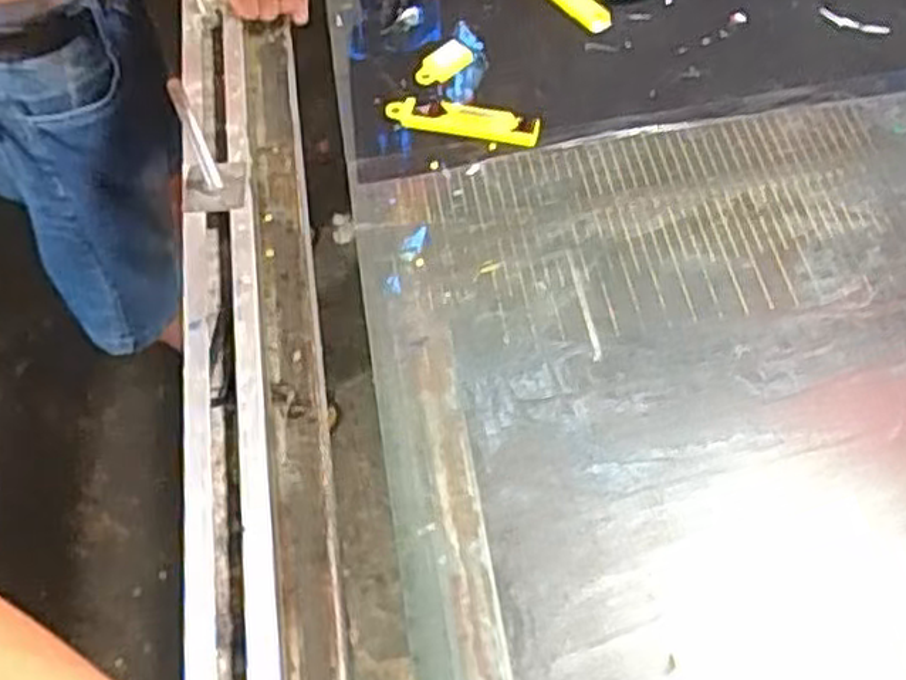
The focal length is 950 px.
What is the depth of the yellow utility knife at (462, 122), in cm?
79.2
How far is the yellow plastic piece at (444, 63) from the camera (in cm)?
82.9
